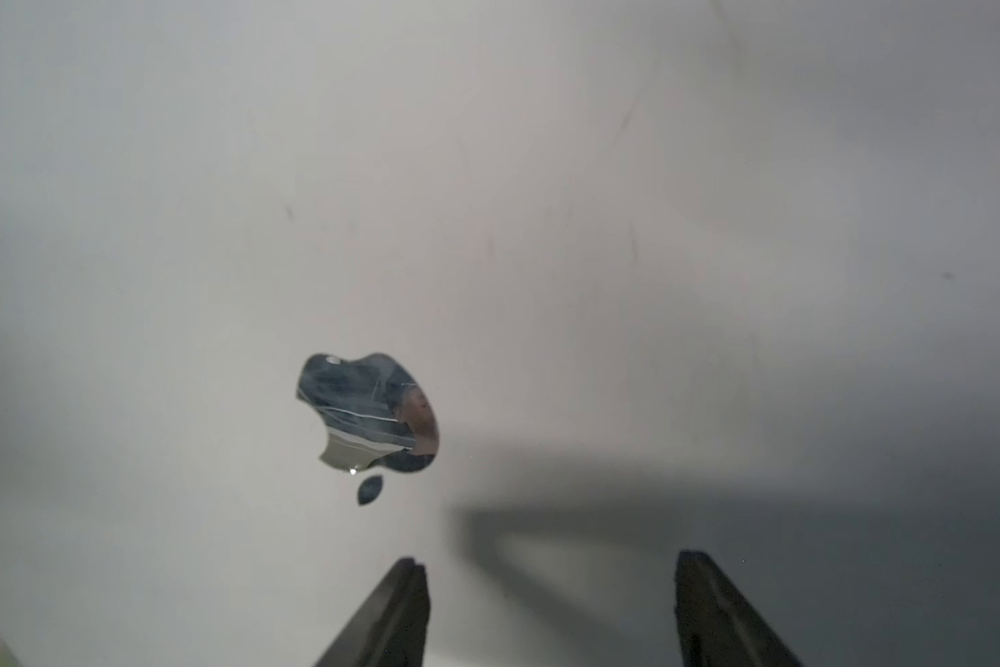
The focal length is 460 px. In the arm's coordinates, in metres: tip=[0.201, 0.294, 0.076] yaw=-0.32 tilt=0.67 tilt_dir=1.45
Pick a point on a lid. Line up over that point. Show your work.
Lid: at (587, 174)
Spot straight below the gripper: (550, 549)
Error right in the image ≈ 0.012 m
Error up in the image ≈ 0.069 m
Image right, in the arm's axes = (cos(yaw), sin(yaw)) = (cos(-0.32), sin(-0.32)) = (0.949, -0.315)
Image up, in the arm's axes = (-sin(yaw), cos(yaw)) = (0.315, 0.949)
Move = error right * image right + error up * image up = 0.012 * (0.949, -0.315) + 0.069 * (0.315, 0.949) = (0.033, 0.062) m
New position = tip + move = (0.201, 0.294) + (0.033, 0.062) = (0.234, 0.356) m
Distance to move = sqrt(0.033^2 + 0.062^2) = 0.070 m
Lined up already (within 0.02 m)? 0.070 >= 0.02, so no
